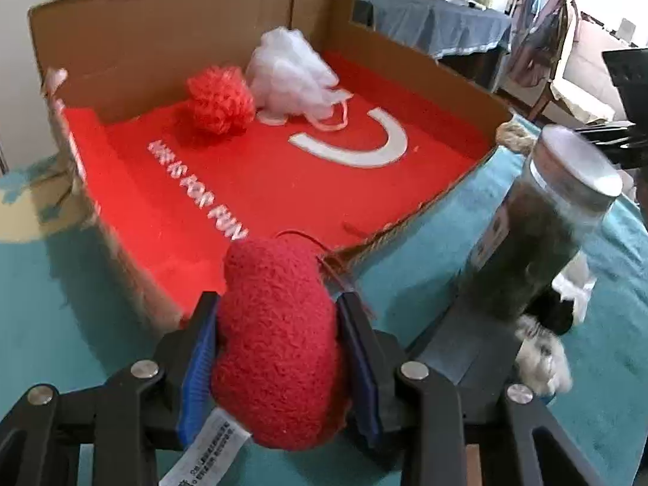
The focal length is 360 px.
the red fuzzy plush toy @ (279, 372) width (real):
0.035 m
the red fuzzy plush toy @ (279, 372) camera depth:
0.088 m
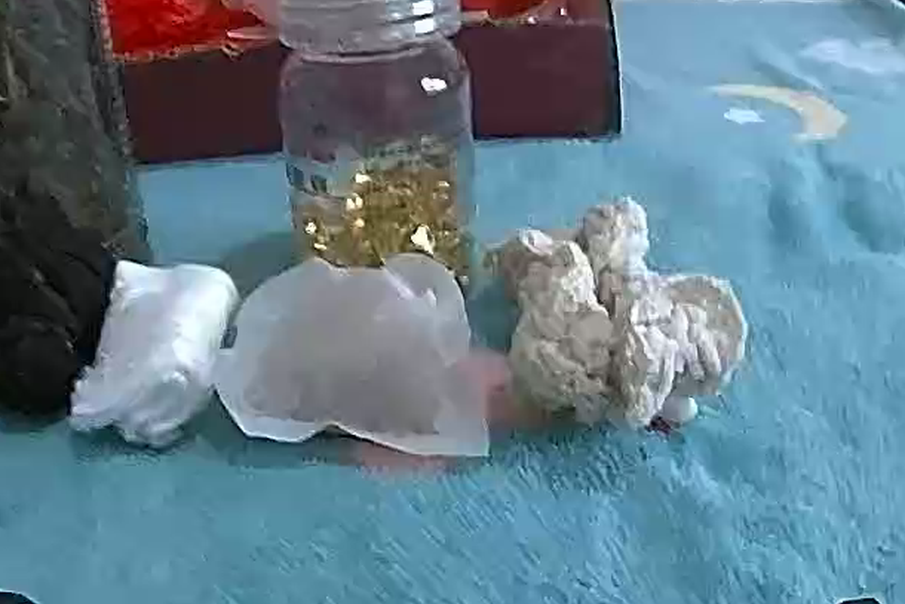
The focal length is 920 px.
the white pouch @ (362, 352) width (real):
0.048 m
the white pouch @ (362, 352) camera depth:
0.175 m
